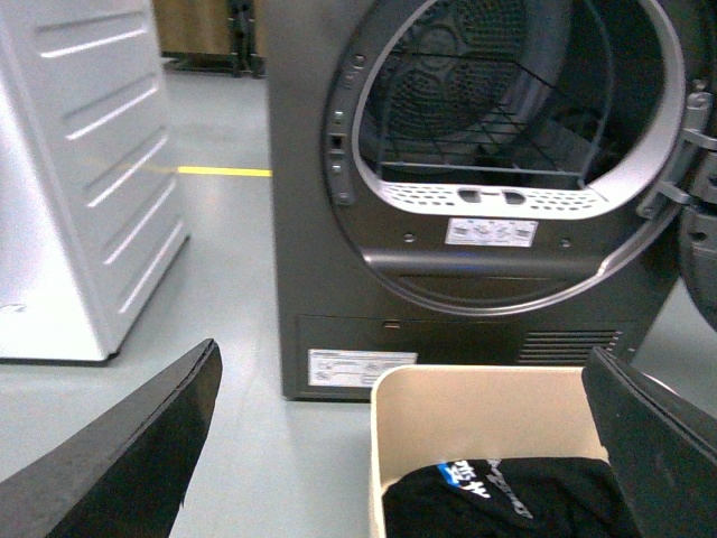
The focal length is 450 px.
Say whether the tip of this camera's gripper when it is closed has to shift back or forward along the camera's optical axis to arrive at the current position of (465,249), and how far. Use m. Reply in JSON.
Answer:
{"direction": "forward", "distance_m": 0.509}

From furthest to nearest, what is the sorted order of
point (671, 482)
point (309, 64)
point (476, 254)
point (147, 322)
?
point (147, 322), point (476, 254), point (309, 64), point (671, 482)

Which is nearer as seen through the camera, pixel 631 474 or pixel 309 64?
pixel 631 474

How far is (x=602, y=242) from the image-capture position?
0.619m

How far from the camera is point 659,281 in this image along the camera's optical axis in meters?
0.642

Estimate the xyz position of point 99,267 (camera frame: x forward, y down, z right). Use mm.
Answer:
(755, -14, -440)

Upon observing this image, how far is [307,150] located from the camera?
1.711 ft

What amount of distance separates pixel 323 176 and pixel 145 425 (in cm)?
48.9

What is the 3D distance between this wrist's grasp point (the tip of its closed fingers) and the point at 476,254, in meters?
0.538

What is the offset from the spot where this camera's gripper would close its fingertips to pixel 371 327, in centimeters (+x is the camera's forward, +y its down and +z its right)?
(54.9, 5.8, 0.9)

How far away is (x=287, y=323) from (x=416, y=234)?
0.222 metres

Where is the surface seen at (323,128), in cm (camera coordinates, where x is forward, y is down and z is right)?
(51.3, -16.9, -4.0)

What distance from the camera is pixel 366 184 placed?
55.8 centimetres

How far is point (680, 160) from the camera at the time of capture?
540 millimetres

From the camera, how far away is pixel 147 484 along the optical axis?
0.238 ft

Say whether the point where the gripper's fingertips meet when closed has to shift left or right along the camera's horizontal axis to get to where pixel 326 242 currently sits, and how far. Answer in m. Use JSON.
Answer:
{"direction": "left", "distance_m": 0.051}

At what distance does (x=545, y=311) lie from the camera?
65.8 centimetres

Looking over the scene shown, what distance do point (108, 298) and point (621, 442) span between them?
33.34 inches

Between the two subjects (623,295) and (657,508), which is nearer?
(657,508)

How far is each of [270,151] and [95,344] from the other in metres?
0.495

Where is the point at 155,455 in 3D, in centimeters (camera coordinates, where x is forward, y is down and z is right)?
(7.4, 3.0, -3.4)

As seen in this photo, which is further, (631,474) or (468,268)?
(468,268)

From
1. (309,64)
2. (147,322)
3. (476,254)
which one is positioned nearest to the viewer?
(309,64)

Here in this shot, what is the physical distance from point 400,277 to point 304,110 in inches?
9.87

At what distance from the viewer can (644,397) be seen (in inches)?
3.15

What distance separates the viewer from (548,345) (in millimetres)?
693

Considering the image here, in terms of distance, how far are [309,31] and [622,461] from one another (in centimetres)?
48.1
